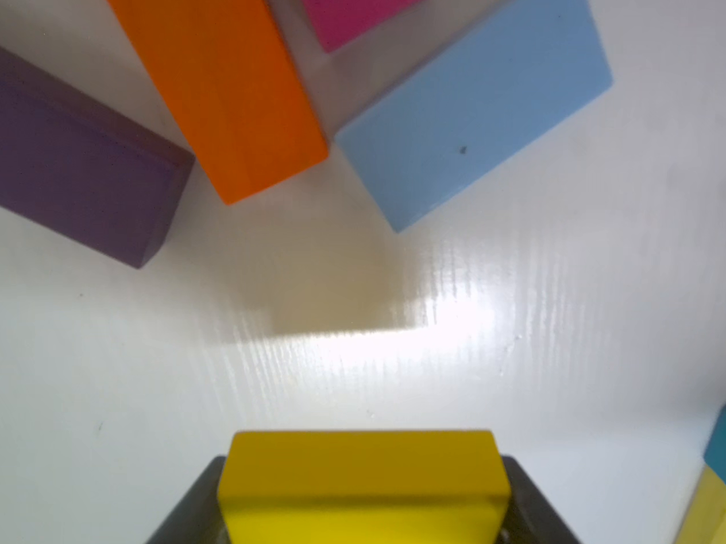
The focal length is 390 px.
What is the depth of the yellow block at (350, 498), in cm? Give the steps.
True size ~ 5.8 cm
Edges: (218, 499), (509, 498)
Size in the image = sqrt((509 - 218)**2 + (499 - 498)**2) = 291 px
Distance from the camera = focal length * true size / size in the image = 390 * 5.8 / 291 = 7.8 cm
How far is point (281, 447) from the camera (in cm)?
8.4
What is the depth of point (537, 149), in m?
0.103
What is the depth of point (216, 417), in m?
0.136
